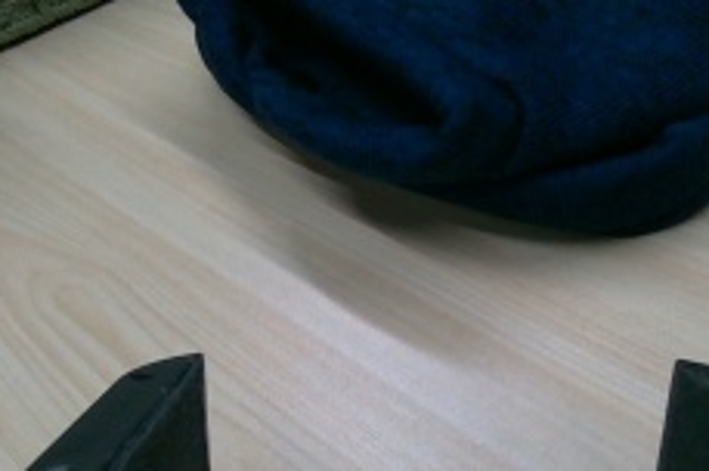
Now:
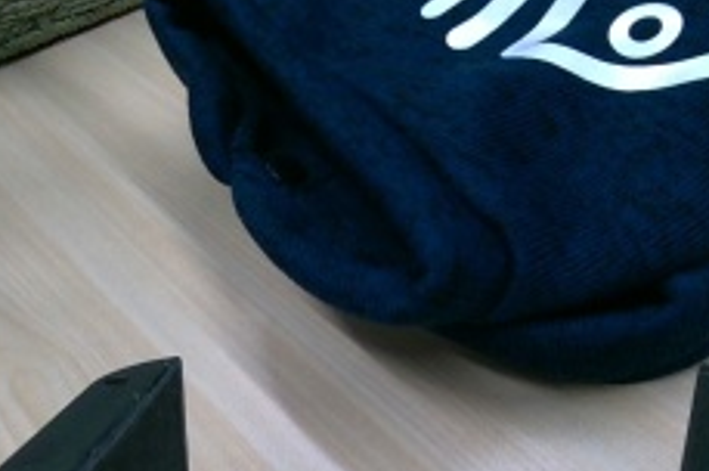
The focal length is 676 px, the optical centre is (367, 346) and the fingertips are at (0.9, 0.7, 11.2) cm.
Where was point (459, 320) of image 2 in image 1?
[481, 169]
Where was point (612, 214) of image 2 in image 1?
[606, 74]
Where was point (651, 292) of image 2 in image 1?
[652, 137]
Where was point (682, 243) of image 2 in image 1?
[673, 92]
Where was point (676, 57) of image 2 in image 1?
out of view
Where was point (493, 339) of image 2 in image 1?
[511, 192]
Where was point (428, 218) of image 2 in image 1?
[444, 73]
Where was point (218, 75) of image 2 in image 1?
[229, 3]
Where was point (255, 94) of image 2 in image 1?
[262, 24]
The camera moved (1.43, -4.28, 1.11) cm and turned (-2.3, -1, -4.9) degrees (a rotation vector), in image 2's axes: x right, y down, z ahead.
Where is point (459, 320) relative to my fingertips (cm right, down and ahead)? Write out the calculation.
Same point in image 1: (481, 169)
Lens distortion: small
Without the rotation = (481, 169) rotated by (2.3, 1, 4.9) degrees = (511, 150)
Shift in y = 150 - 320 = -170 px
Pixels from centre = 150 - 346 = -196 px
Depth = (focal length * move down - pixels from centre * move ahead) / shift = (676 * (-4.28) - (-196) * 1.11) / (-170) = (-2893.28 - (-217.56)) / (-170) = -2675.72 / (-170) = 15.7 cm
Right of the camera = (x - centre x) * depth / focal length = (459 - 367) * 15.7 / 676 = 2.1 cm
Down from the camera = (y - centre y) * depth / focal length = (320 - 346) * 15.7 / 676 = -0.6 cm
Offset = (right, down, depth) - fingertips = (2.1, -0.6, 15.7) - (0.9, 0.7, 11.2) = (1.2, -1.3, 4.5) cm
Is that point where the fingertips would close? no
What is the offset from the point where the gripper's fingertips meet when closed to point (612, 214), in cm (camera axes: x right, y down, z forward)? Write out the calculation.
Same point in image 1: (606, 74)
Lens distortion: small
Without the rotation = (606, 74) rotated by (2.3, 1, 4.9) degrees = (648, 63)
Shift in y = 63 - 214 = -151 px
Pixels from centre = 63 - 346 = -283 px
Depth = (focal length * move down - pixels from centre * move ahead) / shift = (676 * (-4.28) - (-283) * 1.11) / (-151) = (-2893.28 - (-314.13)) / (-151) = -2579.15 / (-151) = 17.1 cm
Right of the camera = (x - centre x) * depth / focal length = (612 - 367) * 17.1 / 676 = 6.2 cm
Down from the camera = (y - centre y) * depth / focal length = (214 - 346) * 17.1 / 676 = -3.3 cm
Offset = (right, down, depth) - fingertips = (6.2, -3.3, 17.1) - (0.9, 0.7, 11.2) = (5.3, -4.0, 5.9) cm
Is that point where the fingertips would close? no
